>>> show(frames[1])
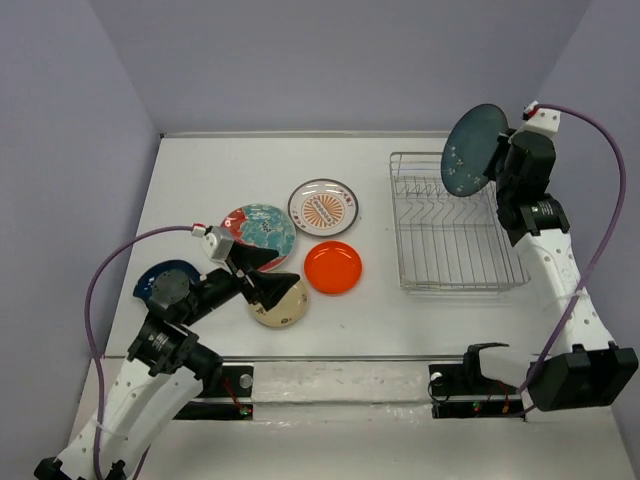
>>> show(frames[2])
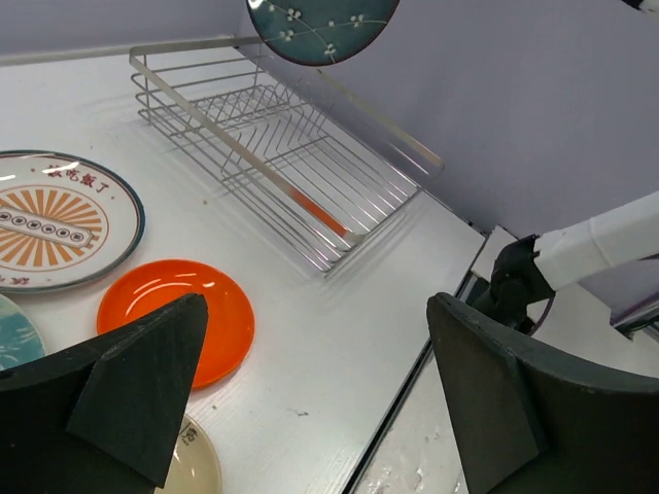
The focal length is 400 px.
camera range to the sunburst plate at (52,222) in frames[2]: 43.2 centimeters
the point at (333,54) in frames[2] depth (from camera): 49.7 centimeters
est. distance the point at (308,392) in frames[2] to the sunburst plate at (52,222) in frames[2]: 33.3 centimeters
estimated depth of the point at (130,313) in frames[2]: 40.2 centimeters
